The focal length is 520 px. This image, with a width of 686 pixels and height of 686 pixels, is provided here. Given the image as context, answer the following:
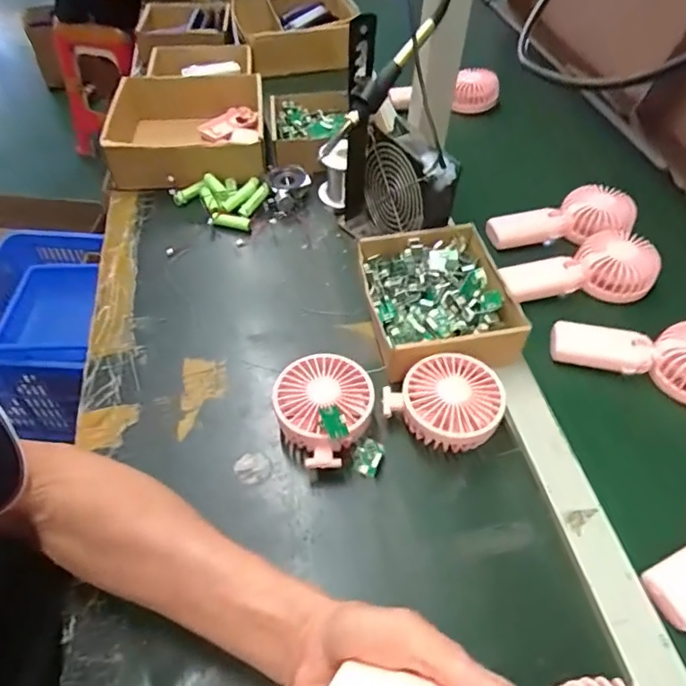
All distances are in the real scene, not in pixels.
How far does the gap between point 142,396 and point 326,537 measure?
0.742 ft

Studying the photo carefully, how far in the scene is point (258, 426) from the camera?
0.482 m

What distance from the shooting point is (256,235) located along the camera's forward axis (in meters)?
0.650

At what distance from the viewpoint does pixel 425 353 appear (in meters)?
0.485

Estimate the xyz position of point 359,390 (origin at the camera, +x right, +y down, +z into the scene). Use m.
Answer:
(0.014, 0.042, 0.460)

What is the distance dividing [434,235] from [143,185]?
1.311ft

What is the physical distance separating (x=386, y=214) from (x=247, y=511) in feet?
1.244

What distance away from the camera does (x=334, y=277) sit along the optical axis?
60.5 centimetres

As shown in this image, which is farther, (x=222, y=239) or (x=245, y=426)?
(x=222, y=239)

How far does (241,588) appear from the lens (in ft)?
1.050

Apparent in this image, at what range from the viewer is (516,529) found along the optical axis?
421 mm

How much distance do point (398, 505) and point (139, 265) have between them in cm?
41.9

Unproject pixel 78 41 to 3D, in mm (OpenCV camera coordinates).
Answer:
(-804, -915, 1590)

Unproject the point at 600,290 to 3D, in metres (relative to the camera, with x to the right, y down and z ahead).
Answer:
(0.291, -0.059, 0.591)

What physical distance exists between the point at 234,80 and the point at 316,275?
39.2 centimetres

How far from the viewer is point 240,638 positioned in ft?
1.028

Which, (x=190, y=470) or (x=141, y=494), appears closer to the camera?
(x=141, y=494)

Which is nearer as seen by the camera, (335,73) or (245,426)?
(245,426)

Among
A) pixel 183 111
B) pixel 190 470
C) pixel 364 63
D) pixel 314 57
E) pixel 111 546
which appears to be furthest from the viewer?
pixel 314 57

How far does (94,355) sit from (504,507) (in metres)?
0.418

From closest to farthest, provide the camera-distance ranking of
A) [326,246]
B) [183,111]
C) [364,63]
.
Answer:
[364,63] < [326,246] < [183,111]

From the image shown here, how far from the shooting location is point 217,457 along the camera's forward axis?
463 millimetres

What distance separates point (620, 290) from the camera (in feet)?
1.918
